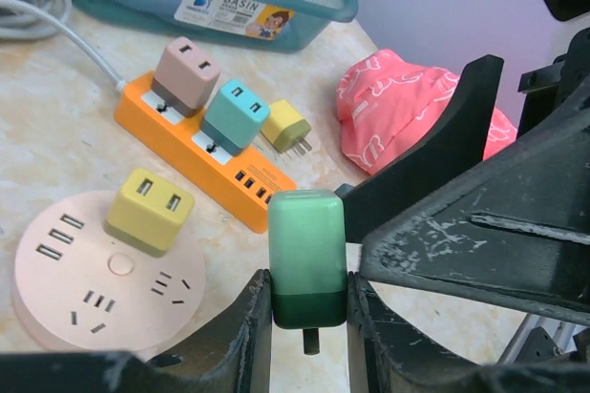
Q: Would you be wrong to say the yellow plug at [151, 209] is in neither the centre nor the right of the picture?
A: No
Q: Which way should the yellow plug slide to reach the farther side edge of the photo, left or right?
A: Right
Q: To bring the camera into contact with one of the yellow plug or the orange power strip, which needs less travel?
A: The yellow plug
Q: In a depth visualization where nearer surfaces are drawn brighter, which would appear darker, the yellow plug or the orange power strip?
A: The orange power strip
